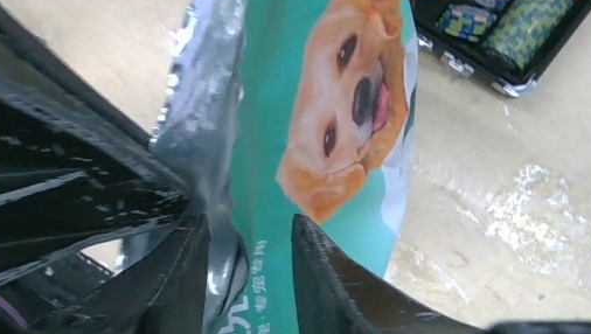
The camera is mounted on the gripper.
The z-distance from the camera to the surface at column 488, row 53 is 438 millimeters.
Of the surface at column 543, row 23 and the surface at column 370, row 283, the camera is farther from the surface at column 543, row 23.
The camera sees the surface at column 572, row 20 at a depth of 428 millimeters.
From the lens, the surface at column 453, row 112 is about 473 millimeters away.
In this image, the depth of the surface at column 356, row 324 is roughly 76 millimeters.
The depth of the surface at column 310, row 299 is 89 millimeters.
